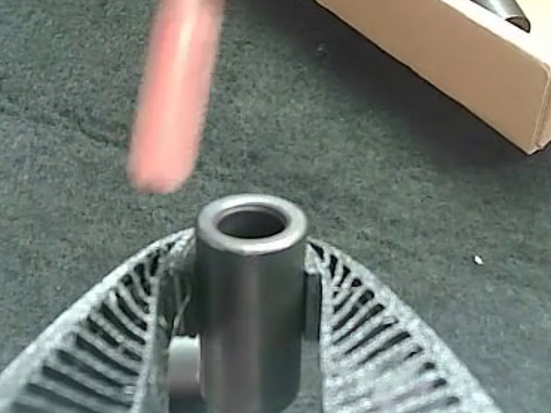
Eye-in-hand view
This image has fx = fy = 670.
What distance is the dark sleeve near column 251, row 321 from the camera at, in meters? 0.120 meters
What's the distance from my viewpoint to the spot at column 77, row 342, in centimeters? 10.1 centimeters
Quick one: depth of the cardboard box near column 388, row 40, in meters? 0.236 meters
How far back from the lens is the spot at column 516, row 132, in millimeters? 208 millimeters
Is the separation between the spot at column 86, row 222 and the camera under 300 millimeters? yes
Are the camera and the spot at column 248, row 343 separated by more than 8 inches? no
